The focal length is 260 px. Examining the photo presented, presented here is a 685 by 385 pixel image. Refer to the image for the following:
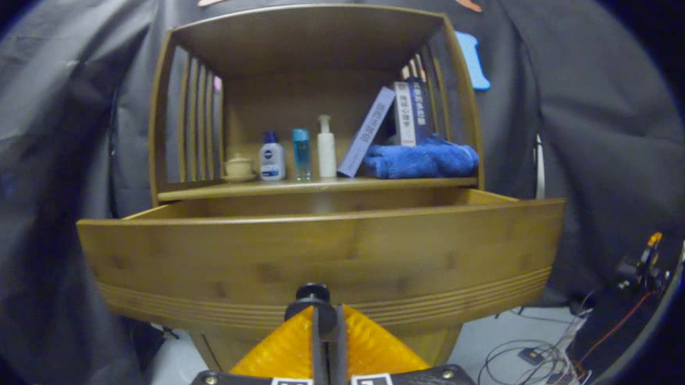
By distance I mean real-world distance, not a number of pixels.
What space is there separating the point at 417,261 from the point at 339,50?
621 millimetres

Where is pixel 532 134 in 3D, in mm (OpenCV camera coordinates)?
(820, -300, 853)

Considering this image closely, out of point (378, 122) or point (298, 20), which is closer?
point (298, 20)

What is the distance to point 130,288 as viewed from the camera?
0.154 metres

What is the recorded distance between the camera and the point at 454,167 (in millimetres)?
374

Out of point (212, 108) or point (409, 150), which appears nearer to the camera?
point (409, 150)

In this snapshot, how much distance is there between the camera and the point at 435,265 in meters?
0.165

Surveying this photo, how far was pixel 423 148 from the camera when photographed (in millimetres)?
382

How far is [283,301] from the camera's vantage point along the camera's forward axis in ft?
0.519

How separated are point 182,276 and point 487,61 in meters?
1.180

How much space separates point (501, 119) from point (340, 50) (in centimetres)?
66.0

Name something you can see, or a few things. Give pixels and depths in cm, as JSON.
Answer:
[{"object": "folded blue towel", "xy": [420, 159], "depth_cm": 37.7}, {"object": "small cream pot", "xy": [239, 168], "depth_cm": 59.3}, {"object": "wooden drawer", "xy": [319, 251], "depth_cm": 15.7}, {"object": "countertop", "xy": [303, 188], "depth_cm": 36.6}]

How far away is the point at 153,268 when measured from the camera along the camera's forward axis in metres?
0.153

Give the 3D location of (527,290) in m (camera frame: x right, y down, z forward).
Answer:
(0.175, 0.098, 0.175)

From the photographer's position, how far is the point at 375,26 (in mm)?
440

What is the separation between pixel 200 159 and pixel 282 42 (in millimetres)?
378

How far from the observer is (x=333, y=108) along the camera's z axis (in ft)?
2.323
